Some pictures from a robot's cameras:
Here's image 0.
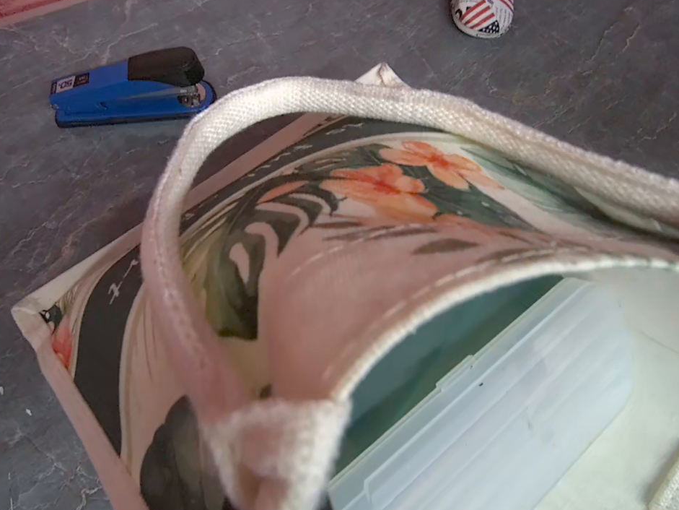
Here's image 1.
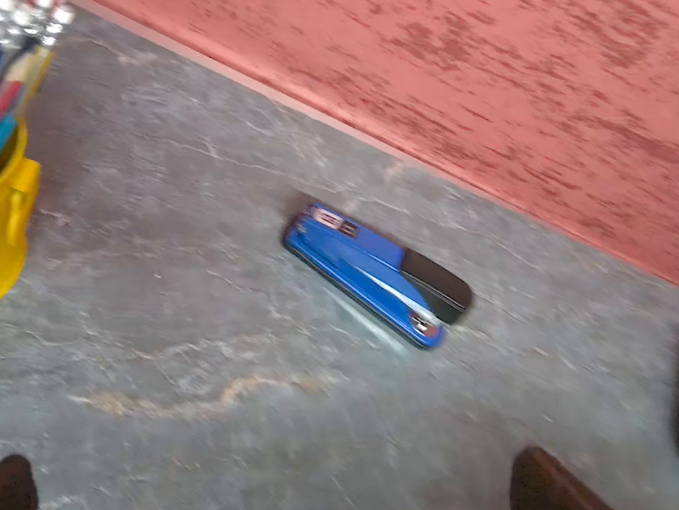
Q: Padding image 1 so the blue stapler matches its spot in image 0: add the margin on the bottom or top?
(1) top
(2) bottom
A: 2
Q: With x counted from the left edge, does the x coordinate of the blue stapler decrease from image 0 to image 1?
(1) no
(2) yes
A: 1
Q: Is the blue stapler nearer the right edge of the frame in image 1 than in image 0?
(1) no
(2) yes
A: 2
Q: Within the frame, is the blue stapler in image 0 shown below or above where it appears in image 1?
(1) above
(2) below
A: 1
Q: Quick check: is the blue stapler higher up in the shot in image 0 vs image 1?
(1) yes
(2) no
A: 1
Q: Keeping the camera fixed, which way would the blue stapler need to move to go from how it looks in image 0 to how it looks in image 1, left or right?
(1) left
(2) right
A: 2
